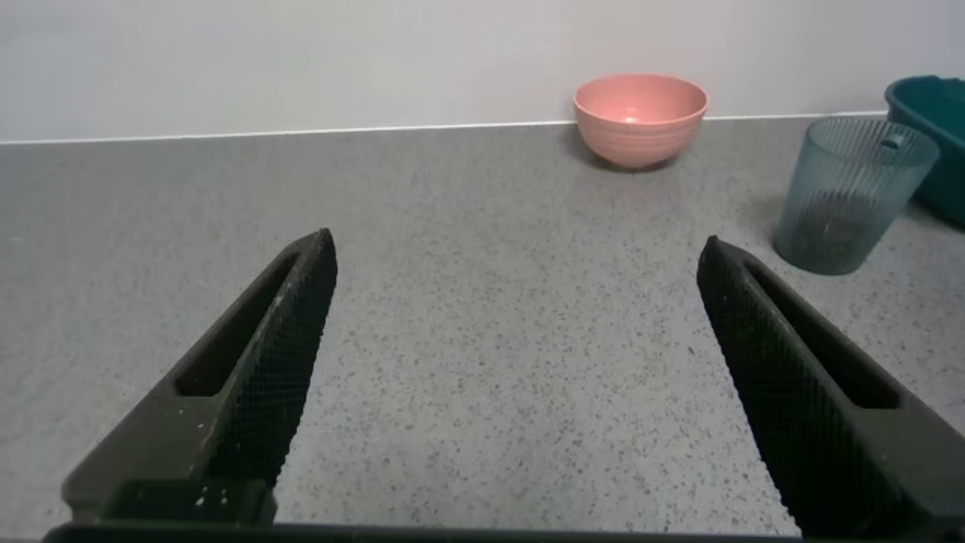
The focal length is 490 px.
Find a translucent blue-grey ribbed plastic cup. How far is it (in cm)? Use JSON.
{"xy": [855, 183], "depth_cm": 35.1}
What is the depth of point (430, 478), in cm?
29.5
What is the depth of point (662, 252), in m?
0.444
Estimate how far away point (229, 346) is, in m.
0.084
